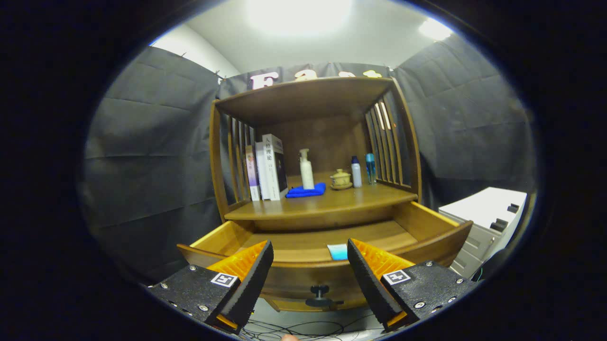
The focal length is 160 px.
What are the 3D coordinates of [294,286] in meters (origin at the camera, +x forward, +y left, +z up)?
(0.158, 0.017, -0.171)

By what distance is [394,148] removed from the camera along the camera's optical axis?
1.398 ft

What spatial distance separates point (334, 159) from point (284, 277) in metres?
0.600

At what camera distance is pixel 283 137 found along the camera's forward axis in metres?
0.689

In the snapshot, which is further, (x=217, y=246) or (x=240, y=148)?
(x=240, y=148)

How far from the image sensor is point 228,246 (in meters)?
0.323

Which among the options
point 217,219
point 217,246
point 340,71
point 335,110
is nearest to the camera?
point 217,246

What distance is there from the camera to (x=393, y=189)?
1.441 ft

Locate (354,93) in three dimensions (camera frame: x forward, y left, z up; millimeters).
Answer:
(402, -146, 299)

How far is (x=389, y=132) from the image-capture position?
464 millimetres

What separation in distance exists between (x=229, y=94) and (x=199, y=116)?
0.395m

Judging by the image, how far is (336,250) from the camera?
32.0cm

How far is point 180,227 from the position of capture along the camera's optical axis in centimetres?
65.8

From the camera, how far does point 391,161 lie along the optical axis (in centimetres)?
46.5

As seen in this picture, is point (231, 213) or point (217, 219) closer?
point (231, 213)

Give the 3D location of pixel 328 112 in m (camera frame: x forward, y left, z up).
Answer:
(0.583, -0.089, 0.305)

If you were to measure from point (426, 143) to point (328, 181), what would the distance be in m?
0.894

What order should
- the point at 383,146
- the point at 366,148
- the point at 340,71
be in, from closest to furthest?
the point at 383,146 → the point at 366,148 → the point at 340,71

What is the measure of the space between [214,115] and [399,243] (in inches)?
24.93

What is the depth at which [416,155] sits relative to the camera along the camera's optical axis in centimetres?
31.4

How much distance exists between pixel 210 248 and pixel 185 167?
80.8 cm

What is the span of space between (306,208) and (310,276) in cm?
24.1
